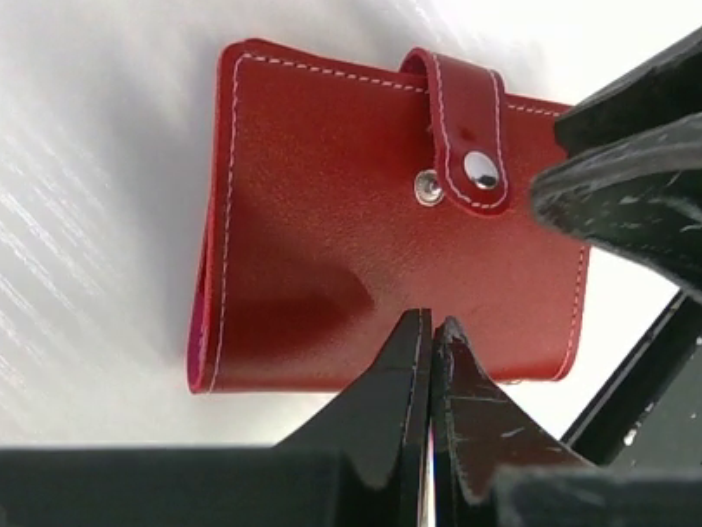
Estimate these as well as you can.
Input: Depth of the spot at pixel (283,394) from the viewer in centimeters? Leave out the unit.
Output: 16.7
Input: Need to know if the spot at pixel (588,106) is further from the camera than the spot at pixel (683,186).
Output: Yes
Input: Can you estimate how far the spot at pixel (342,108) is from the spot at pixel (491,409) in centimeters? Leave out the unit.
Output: 7.9
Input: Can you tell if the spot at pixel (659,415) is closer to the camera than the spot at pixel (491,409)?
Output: No
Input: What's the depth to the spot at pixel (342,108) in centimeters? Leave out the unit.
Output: 14.6
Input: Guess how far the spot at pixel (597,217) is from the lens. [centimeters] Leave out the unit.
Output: 13.4
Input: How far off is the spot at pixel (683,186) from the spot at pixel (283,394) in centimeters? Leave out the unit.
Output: 10.2
